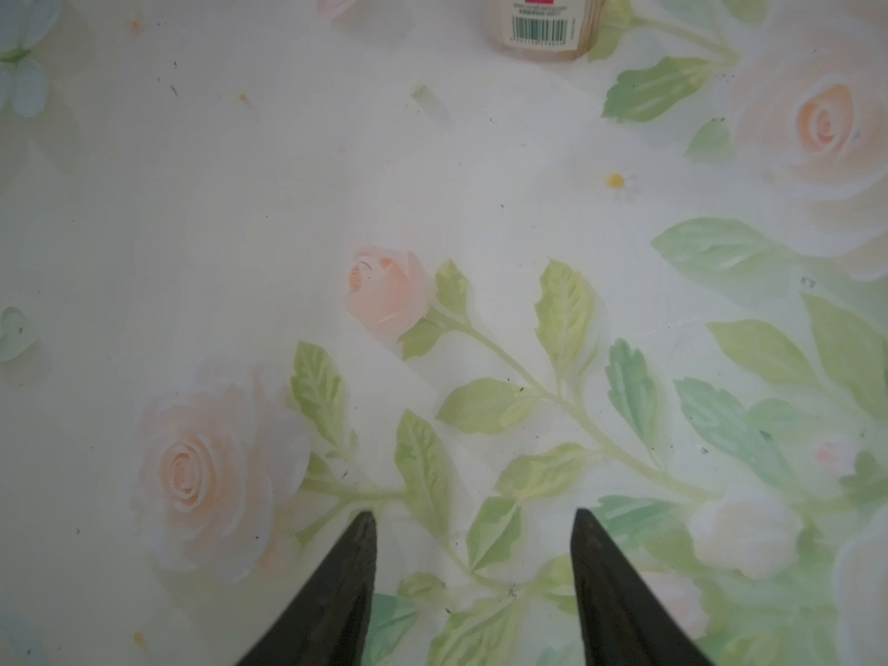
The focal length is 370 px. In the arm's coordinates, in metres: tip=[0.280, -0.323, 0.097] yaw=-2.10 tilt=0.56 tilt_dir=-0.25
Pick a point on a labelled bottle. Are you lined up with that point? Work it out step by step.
Labelled bottle: pixel (542, 29)
Where the gripper would land: (509, 444)
Gap right in the picture ≈ 0.019 m
Gap up in the picture ≈ 0.186 m
Picture right, in the arm's axes = (cos(yaw), sin(yaw)) = (cos(-2.10), sin(-2.10)) = (-0.505, -0.863)
Picture up, in the arm's axes = (-sin(yaw), cos(yaw)) = (0.863, -0.505)
Move = gap right × picture right + gap up × picture up = 0.019 × (-0.505, -0.863) + 0.186 × (0.863, -0.505) = (0.151, -0.110) m
Target = tip + move = (0.280, -0.323) + (0.151, -0.110) = (0.431, -0.433) m
Distance to move = √(0.151² + (-0.110)²) = 0.187 m
Lined up (within 0.02 m)? 0.187 ≥ 0.02, so no
